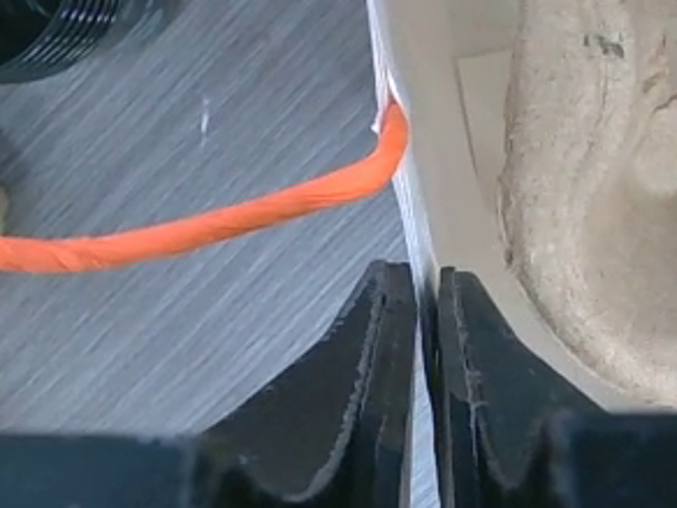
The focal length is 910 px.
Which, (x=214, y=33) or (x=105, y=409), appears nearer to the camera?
(x=214, y=33)

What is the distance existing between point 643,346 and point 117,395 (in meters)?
0.345

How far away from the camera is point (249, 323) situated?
0.427 metres

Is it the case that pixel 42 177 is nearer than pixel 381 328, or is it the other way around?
pixel 381 328

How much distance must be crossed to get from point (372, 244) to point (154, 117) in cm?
11.3

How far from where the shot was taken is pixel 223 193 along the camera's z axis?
417 millimetres

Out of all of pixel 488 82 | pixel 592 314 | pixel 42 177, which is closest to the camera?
pixel 592 314

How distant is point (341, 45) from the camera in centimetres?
39.3

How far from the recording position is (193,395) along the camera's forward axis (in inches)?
17.32

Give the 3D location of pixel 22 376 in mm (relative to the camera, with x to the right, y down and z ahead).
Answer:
(-148, 57, 454)

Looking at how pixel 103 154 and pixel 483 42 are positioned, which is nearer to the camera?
pixel 483 42

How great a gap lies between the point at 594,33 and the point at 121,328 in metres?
0.348

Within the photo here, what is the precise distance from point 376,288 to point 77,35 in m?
0.210

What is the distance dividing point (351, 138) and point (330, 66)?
0.033 m

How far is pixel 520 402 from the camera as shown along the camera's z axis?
89mm

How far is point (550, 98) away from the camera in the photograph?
0.131 meters

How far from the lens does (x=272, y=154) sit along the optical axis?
1.342 ft

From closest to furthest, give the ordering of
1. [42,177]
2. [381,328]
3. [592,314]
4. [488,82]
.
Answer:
[381,328]
[592,314]
[488,82]
[42,177]

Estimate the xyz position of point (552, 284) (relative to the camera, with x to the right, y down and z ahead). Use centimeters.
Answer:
(3.3, 0.5, 13.9)

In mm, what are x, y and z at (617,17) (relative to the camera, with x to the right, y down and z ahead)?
(40, -34, 124)

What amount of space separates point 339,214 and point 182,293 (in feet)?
0.272

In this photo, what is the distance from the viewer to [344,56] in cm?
39.4

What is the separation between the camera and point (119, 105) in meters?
0.417
